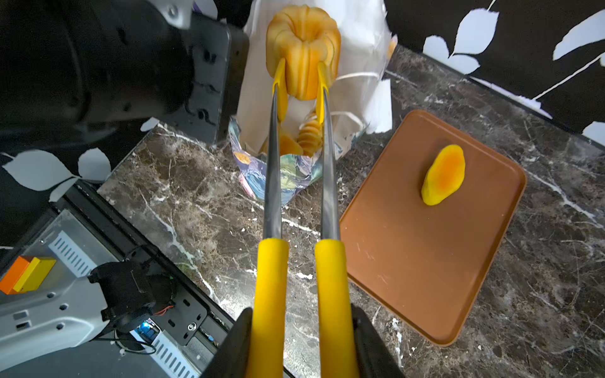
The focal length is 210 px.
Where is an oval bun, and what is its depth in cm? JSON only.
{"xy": [443, 175], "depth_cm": 40.6}
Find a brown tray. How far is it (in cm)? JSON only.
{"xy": [409, 261], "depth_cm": 40.8}
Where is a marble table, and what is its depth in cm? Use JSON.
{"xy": [539, 294], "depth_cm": 38.9}
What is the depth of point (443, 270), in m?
0.402
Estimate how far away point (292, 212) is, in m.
0.444
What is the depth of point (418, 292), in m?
0.394
